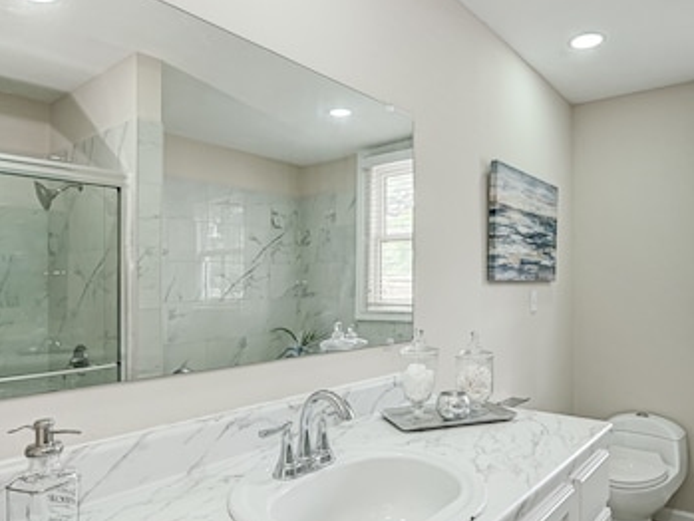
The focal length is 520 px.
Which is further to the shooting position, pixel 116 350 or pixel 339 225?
pixel 339 225

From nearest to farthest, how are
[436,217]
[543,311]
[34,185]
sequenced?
[34,185] < [436,217] < [543,311]

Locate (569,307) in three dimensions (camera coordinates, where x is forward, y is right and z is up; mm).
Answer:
(2894, 1304, -274)

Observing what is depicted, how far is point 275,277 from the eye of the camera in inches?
52.2

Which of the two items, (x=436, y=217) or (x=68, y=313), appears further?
(x=436, y=217)

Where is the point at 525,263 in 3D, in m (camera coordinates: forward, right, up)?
(2.33, 0.84, -0.02)

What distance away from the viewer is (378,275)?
1592 millimetres

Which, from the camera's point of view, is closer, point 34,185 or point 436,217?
point 34,185

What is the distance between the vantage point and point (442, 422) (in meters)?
1.42

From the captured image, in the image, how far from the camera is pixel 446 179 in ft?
6.17

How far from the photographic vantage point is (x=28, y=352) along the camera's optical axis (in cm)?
93

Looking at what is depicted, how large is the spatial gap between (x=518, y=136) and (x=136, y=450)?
203cm

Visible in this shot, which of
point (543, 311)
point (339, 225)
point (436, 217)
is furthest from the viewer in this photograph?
point (543, 311)

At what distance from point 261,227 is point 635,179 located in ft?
7.69

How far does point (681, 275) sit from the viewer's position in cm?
257

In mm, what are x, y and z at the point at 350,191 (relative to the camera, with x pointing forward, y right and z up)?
(1524, 20, 196)

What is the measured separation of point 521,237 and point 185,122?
161 cm

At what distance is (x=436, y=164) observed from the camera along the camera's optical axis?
1.83 meters

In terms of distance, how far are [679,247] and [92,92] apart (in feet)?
8.92

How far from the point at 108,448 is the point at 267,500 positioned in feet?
0.97

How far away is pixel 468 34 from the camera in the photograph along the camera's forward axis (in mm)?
2055

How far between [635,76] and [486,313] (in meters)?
1.57

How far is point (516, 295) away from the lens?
2315 mm
